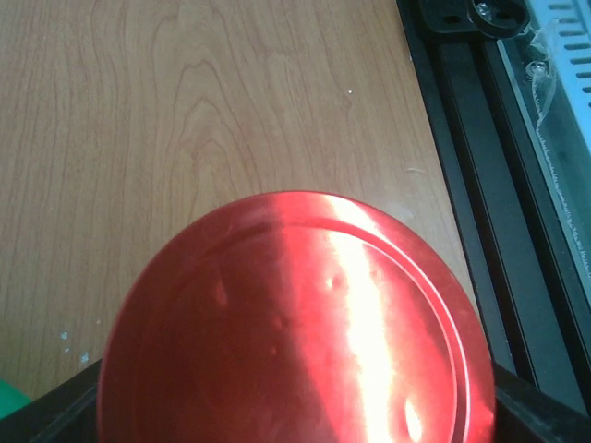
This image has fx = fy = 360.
* **pixel (544,137) observed depth:** 8.4 in.
* **lens-to-pixel (155,16) distance:** 9.3 in.
* **pixel (477,291) vs pixel (451,402) closest:** Pixel (451,402).
* **pixel (435,284) depth estimate:** 2.7 in.
* **pixel (200,172) depth value:** 8.0 in.
* **pixel (243,187) depth from viewpoint:** 7.9 in.
